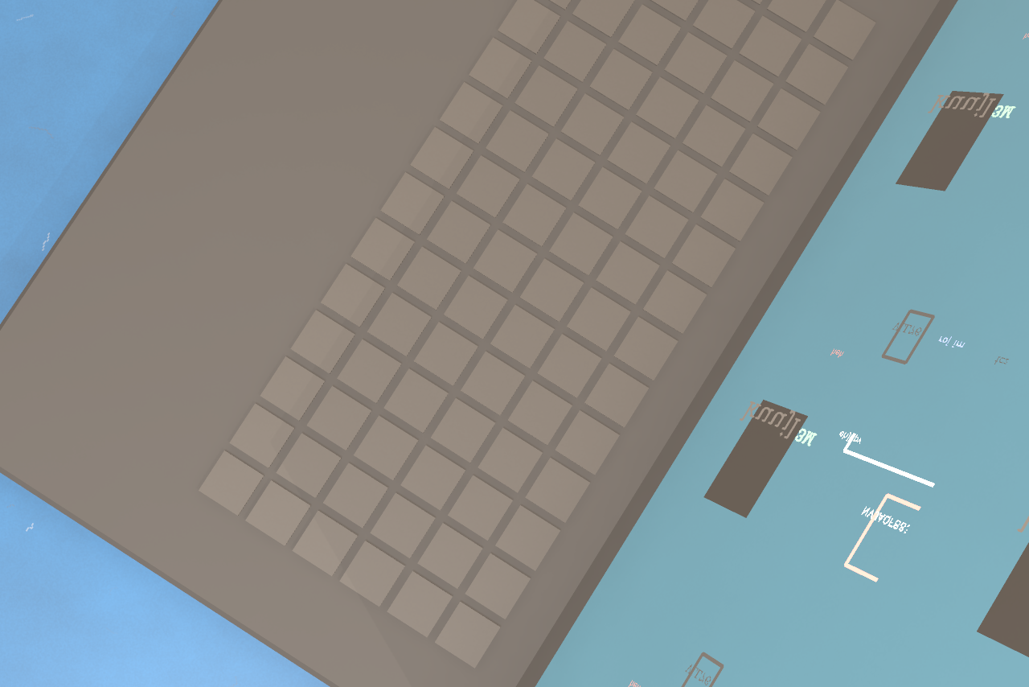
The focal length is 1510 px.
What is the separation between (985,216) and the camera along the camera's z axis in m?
0.455

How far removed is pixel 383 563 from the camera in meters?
0.508

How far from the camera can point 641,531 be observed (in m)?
0.497

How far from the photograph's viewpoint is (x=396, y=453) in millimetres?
513

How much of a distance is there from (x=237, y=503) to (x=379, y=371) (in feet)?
0.215

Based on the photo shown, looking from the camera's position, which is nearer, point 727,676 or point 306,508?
point 727,676

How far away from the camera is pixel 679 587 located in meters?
0.469

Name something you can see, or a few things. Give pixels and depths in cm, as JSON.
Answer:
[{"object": "laptop", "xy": [561, 341], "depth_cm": 51.7}]

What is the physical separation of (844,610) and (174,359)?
0.241 metres

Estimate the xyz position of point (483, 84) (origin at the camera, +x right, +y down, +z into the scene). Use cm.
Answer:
(-1.1, -9.1, 52.8)

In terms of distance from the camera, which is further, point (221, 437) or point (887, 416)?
point (221, 437)

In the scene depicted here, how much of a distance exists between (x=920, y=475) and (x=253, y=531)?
0.223m

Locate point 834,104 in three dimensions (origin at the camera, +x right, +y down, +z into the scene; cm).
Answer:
(11.2, -8.4, 52.7)

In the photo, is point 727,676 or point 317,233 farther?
point 317,233

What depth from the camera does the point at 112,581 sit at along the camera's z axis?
52.1cm

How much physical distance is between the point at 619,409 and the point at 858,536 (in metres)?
0.113

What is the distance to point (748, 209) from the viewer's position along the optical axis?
0.522m

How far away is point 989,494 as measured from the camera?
1.307 feet
